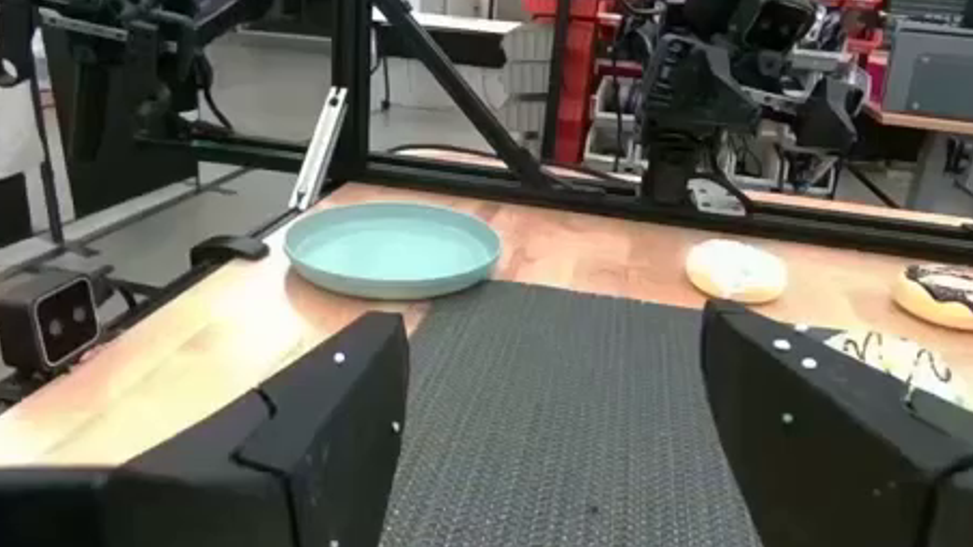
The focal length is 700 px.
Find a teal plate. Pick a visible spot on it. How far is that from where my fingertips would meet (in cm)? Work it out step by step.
Where the fingertips would meet: at (557, 328), depth ≈ 10.9 cm
Teal plate: at (384, 248), depth ≈ 61.4 cm
Forward = object depth − fingertip depth = 61.4 − 10.9 = 50.5 cm
Right of the fingertips ≈ -10.3 cm
Down from the fingertips ≈ 1.6 cm
Distance = √(forward² + right² + down²) = √(50.5² + (-10.3)² + 1.6²) = 51.6 cm
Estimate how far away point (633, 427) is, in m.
0.398
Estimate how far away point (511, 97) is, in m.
2.780
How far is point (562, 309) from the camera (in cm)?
53.5
